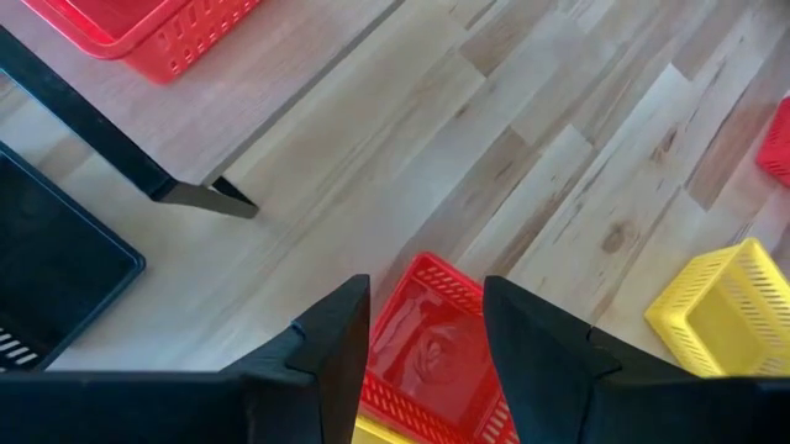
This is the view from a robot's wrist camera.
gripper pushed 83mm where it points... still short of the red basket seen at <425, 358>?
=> yes
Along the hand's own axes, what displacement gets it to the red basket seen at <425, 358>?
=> right 12mm, down 162mm, forward 179mm
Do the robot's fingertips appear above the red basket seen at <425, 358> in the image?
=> yes
